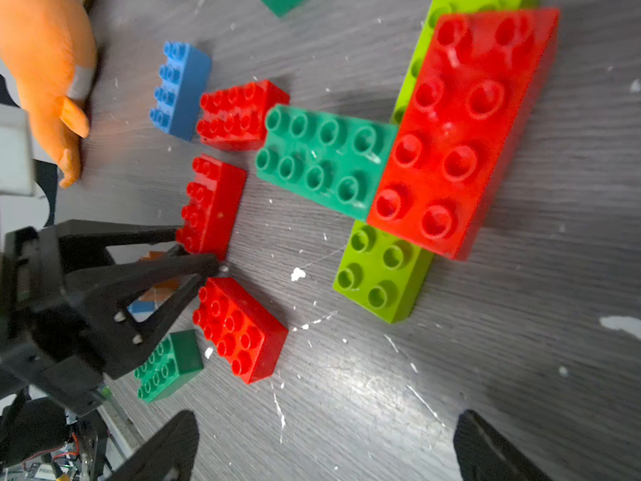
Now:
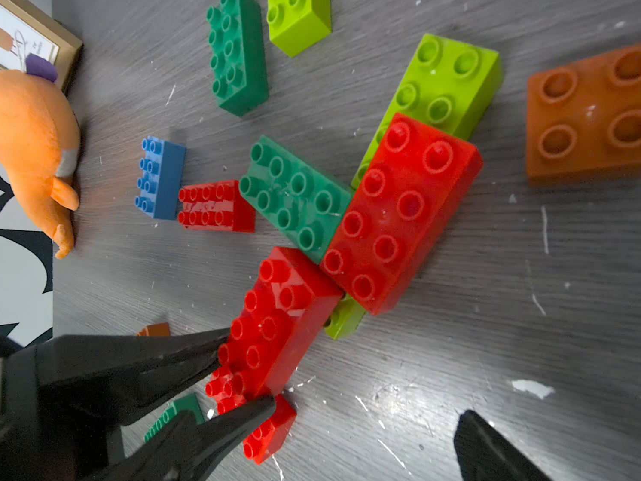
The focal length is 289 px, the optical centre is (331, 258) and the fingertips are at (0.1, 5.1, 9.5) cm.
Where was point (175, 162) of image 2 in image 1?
[199, 71]
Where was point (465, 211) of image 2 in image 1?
[561, 107]
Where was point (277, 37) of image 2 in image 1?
out of view
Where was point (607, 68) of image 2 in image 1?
out of view
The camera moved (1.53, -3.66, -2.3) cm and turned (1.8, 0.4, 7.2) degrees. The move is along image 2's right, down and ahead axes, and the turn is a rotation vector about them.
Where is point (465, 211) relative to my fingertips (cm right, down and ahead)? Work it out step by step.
Match in image 1: (561, 107)
Lens distortion: small
Without the rotation = (561, 107) rotated by (-1.8, -0.4, -7.2) degrees = (534, 92)
Parallax in y = 92 - 211 = -119 px
Pixels from centre = 92 - 258 = -166 px
Depth = (focal length * move down - pixels from centre * move ahead) / parallax = (289 * (-3.66) - (-166) * (-2.3)) / (-119) = (-1057.74 - 381.8) / (-119) = -1439.54 / (-119) = 12.1 cm
Right of the camera ≈ 5.6 cm
Down from the camera ≈ -1.8 cm
From the fingertips = (right, down, depth) - fingertips = (5.6, -1.8, 12.1) - (0.1, 5.1, 9.5) = (5.5, -6.9, 2.6) cm
If I closed now, would that point be between the fingertips? no
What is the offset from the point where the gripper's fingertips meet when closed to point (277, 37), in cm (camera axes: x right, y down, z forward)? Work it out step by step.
Match in image 1: out of view, so can't triangulate
Depth ≈ 16.9 cm
Right of the camera ≈ -3.1 cm
Down from the camera ≈ -12.1 cm
From the fingertips = (right, down, depth) - fingertips = (-3.1, -12.1, 16.9) - (0.1, 5.1, 9.5) = (-3.2, -17.2, 7.4) cm
If I closed now, would that point be between the fingertips? no
